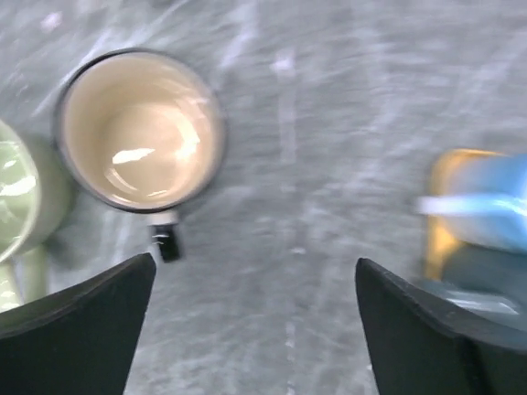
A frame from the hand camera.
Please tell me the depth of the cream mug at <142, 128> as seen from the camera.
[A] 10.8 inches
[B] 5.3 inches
[A]
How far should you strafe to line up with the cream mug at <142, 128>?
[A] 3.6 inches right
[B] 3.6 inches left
[B]
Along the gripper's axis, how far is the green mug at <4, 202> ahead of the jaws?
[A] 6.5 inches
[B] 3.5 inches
[B]
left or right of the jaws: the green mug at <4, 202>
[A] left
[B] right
[A]
